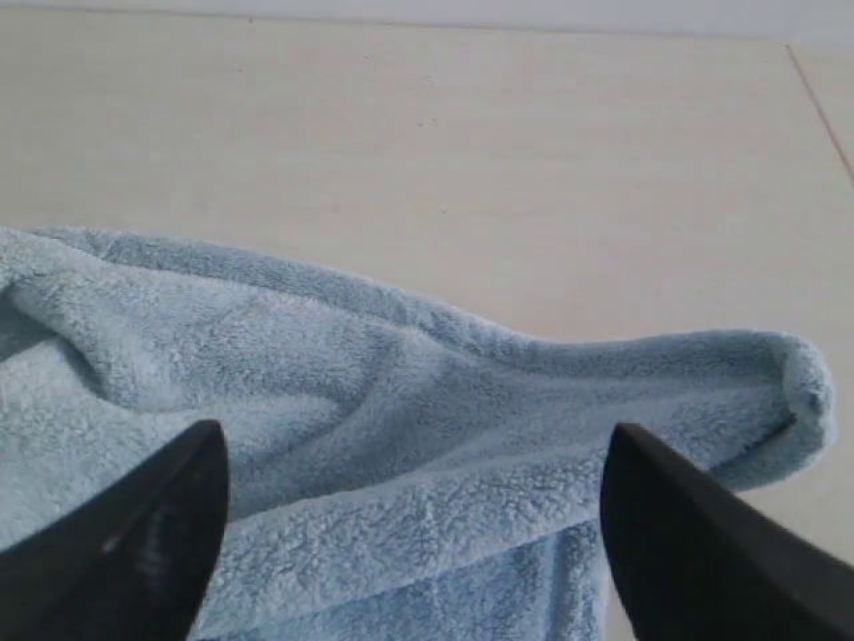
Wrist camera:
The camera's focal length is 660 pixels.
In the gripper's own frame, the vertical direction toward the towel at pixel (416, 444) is down.
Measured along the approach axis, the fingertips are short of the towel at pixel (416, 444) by 14.2cm.
